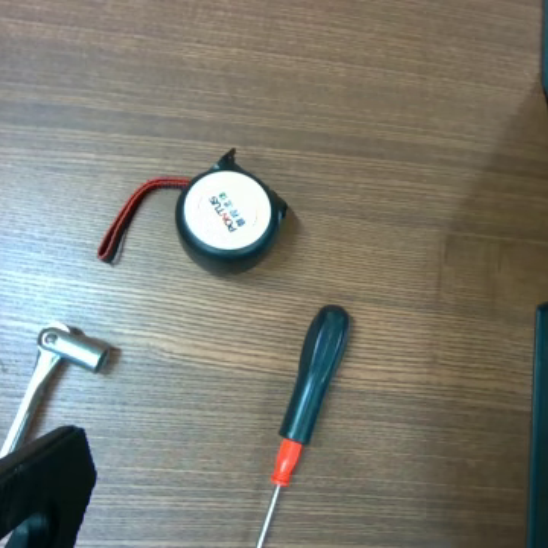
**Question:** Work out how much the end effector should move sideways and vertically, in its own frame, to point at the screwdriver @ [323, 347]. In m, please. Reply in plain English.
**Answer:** Aligning the claw with the screwdriver @ [323, 347] in the gripper frame takes 0.003 metres left and 0.080 metres down.

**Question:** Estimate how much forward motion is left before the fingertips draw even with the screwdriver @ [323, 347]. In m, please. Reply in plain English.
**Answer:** Along the gripper's pointing direction, the screwdriver @ [323, 347] lies ahead of the fingertips by 0.152 metres.

